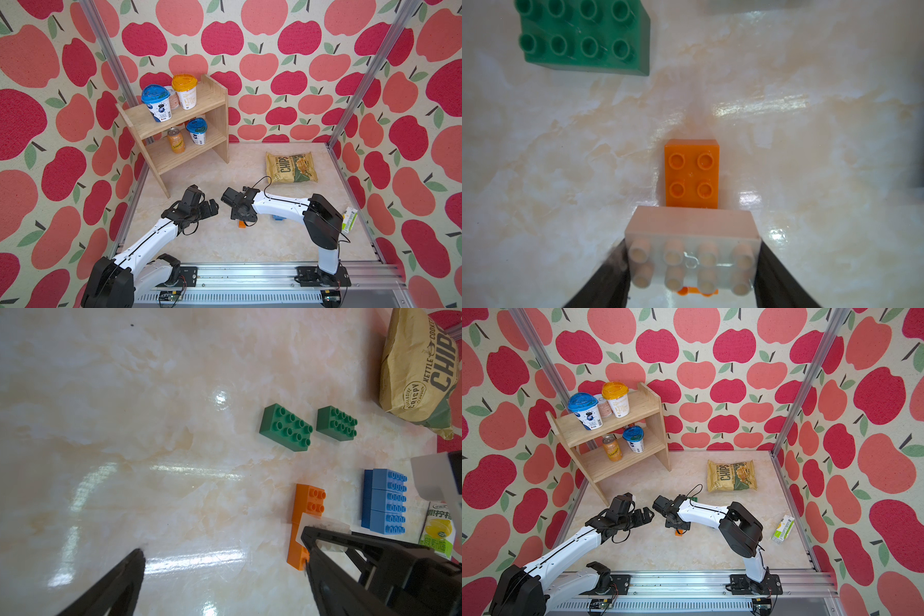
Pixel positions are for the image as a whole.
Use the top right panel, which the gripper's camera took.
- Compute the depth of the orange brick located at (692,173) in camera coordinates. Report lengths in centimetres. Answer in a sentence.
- Seen from the camera, the orange brick located at (692,173) lies at a depth of 10.0 cm.
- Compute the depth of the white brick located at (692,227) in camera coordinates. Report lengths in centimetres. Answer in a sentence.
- Seen from the camera, the white brick located at (692,227) lies at a depth of 7.7 cm.
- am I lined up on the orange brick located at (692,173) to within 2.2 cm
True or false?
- False.
